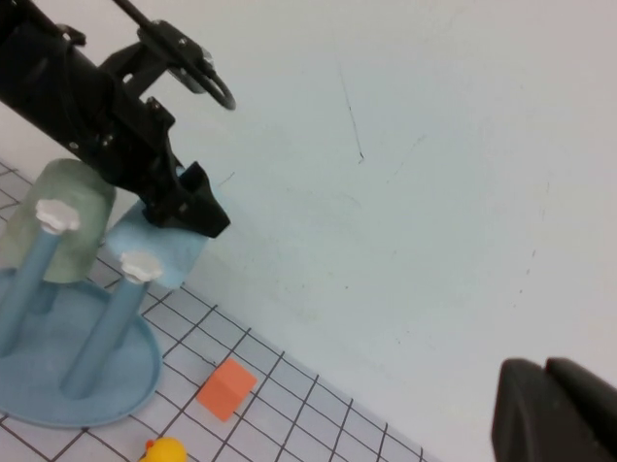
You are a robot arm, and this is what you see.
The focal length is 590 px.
Which is more close to camera, the point at <337, 101> or the point at <222, 303>?
a. the point at <337, 101>
b. the point at <222, 303>
Answer: a
is the point at <182, 429> behind the point at <26, 438> depth-wise
a. Yes
b. No
Answer: a
Give me the direct distance from the point at <26, 438> to the point at <388, 95>.
a. 12cm
b. 39cm
c. 17cm
d. 26cm
Answer: b
Measure the point at <337, 101> to the point at <614, 370>, straight line.
a. 24cm
b. 36cm
c. 16cm
Answer: b
